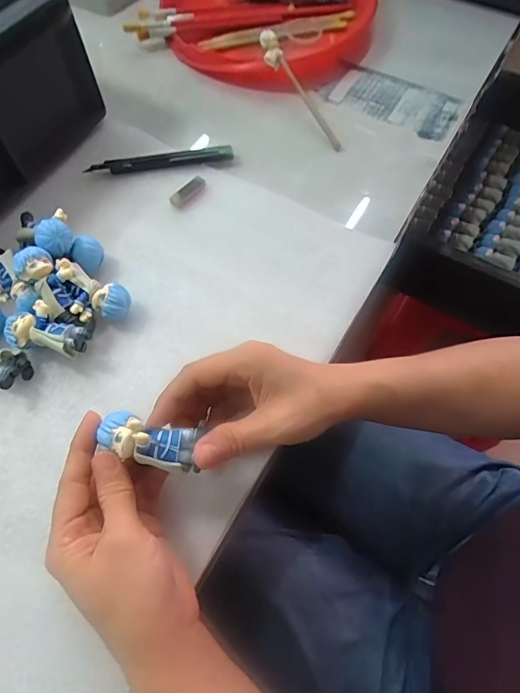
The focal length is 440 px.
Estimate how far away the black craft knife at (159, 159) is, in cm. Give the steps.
Opposite edges: (84, 170), (233, 152)
True span across the line of sight ~ 14.2 cm
Span in pixels = sqrt((233 - 84)**2 + (170 - 152)**2) = 150 px
Distance = focal length * true span / span in pixels = 440 * 14.2 / 150 = 41.7 cm
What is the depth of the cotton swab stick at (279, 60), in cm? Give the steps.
Opposite edges: (264, 30), (335, 151)
True span across the line of sight ~ 14.1 cm
Span in pixels = sqrt((335 - 264)**2 + (151 - 30)**2) = 140 px
Distance = focal length * true span / span in pixels = 440 * 14.1 / 140 = 44.3 cm
